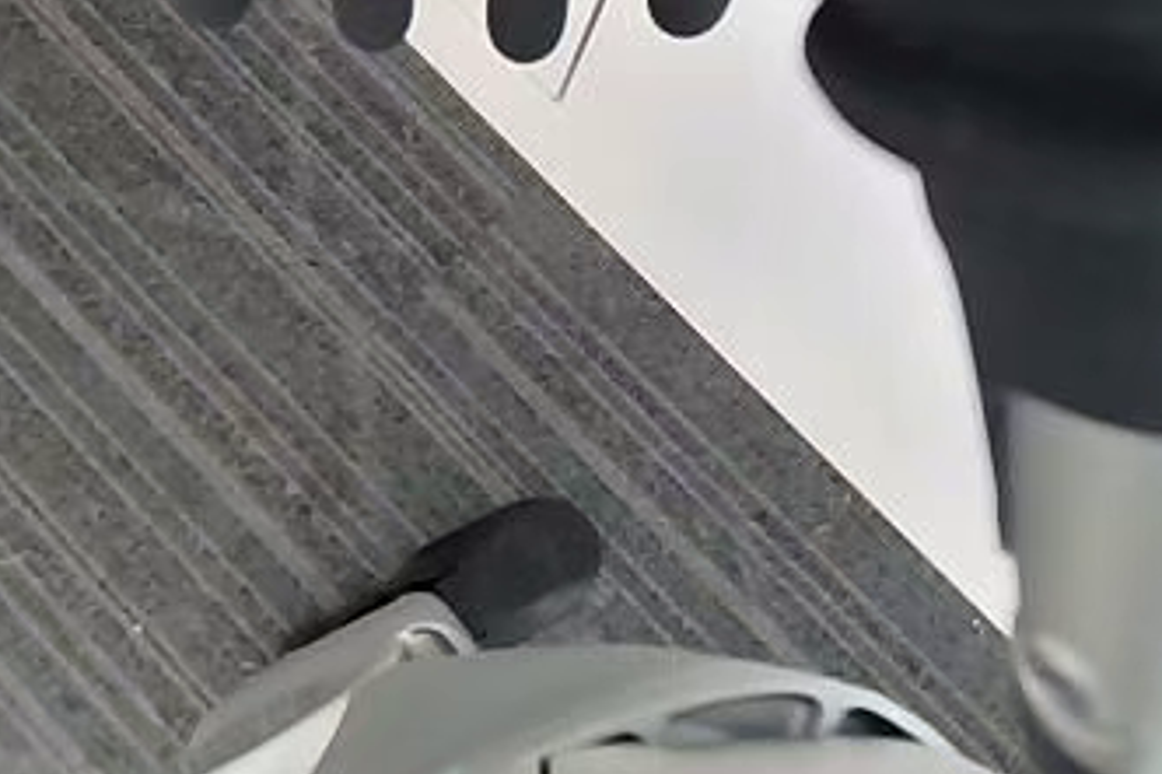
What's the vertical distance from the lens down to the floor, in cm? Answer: The camera is 63.6 cm above the floor.
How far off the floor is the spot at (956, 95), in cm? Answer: Measured up from the floor, the spot at (956, 95) is at 58.1 cm.
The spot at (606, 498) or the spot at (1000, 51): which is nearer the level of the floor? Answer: Of the spot at (606, 498) and the spot at (1000, 51), the spot at (606, 498) is lower.
